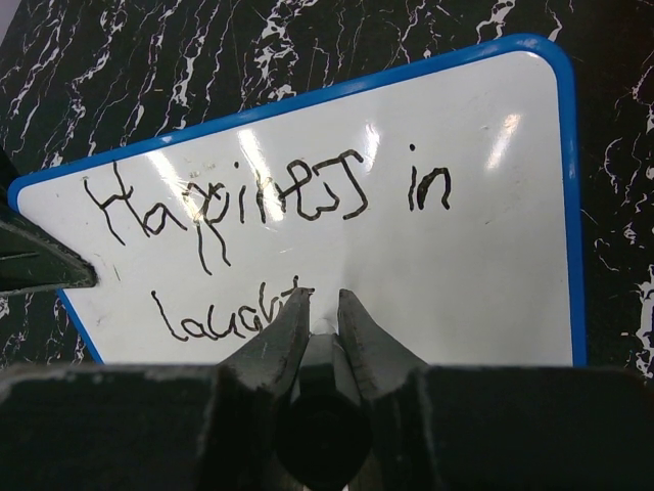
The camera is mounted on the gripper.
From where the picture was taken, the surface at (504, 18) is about 0.32 m away.
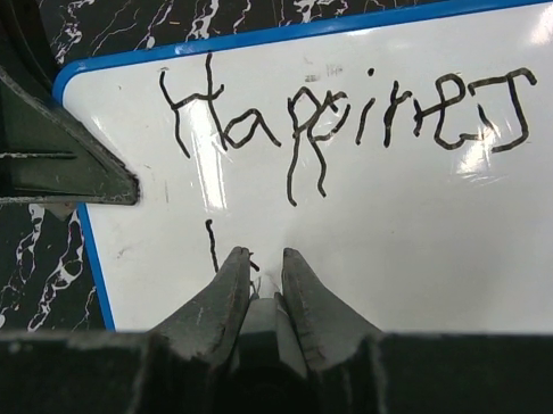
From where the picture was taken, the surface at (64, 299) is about 0.35 m away.
